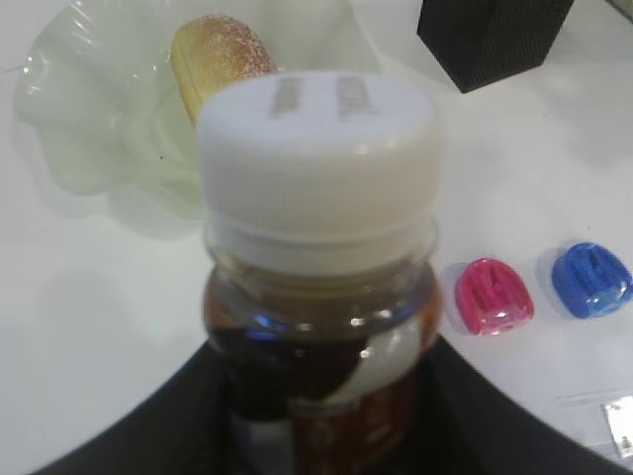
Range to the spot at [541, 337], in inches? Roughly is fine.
Around 11 inches
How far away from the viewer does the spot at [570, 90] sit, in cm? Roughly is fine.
Around 37 centimetres
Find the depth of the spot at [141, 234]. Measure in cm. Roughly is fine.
Around 31 centimetres
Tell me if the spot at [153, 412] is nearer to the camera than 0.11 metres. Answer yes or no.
Yes
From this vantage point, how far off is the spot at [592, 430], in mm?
Around 256 millimetres
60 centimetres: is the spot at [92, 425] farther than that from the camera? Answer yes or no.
No
